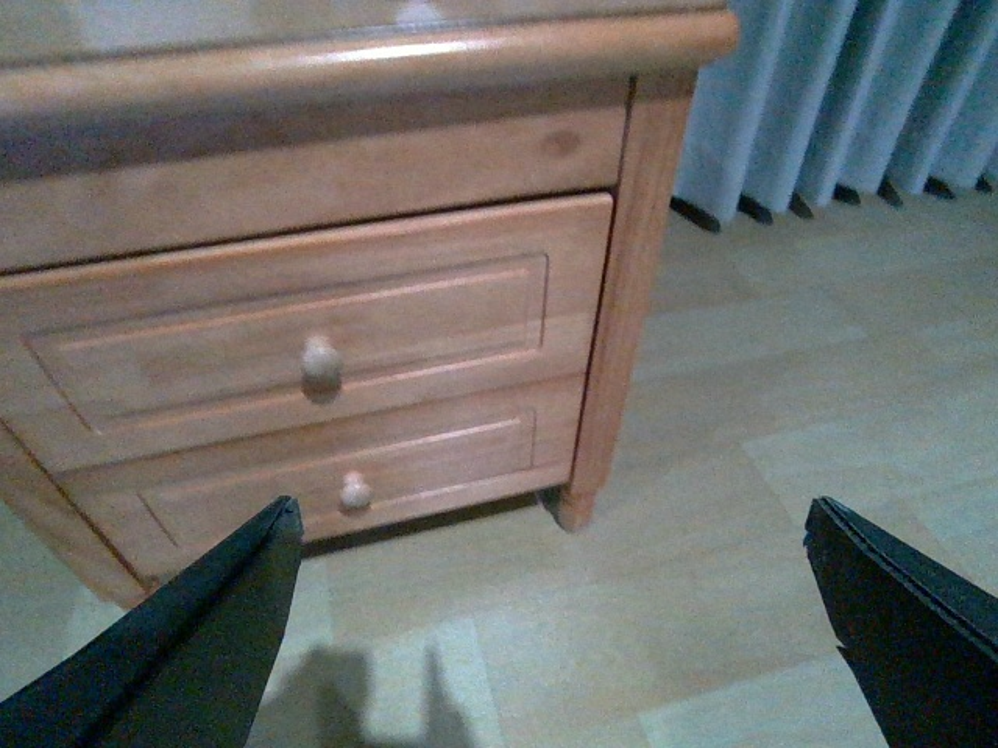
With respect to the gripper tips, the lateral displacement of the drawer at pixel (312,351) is 12.2 cm left.
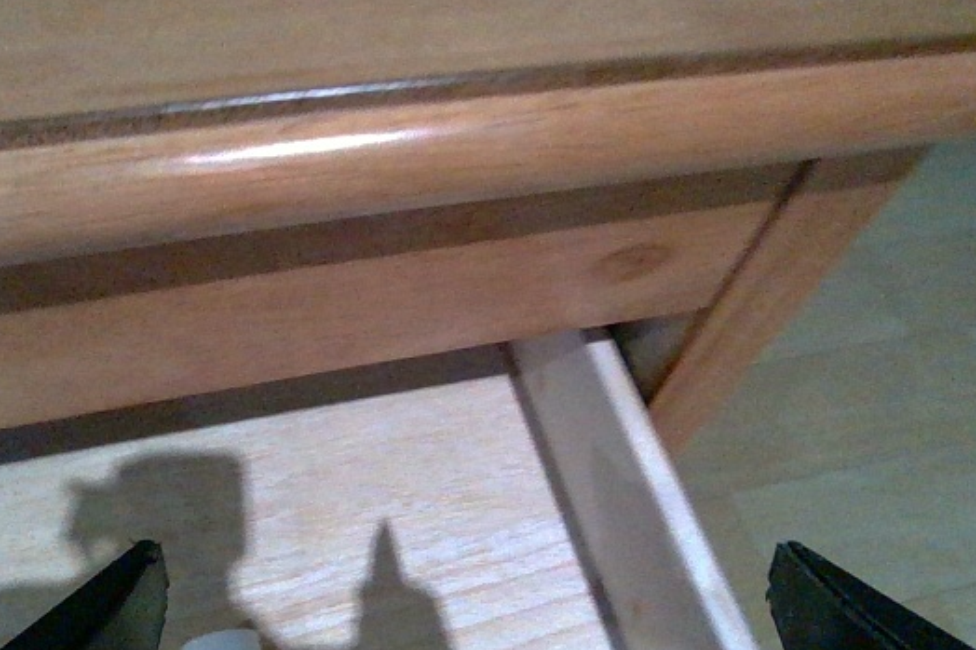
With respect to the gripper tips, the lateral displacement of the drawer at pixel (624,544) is 7.4 cm right.
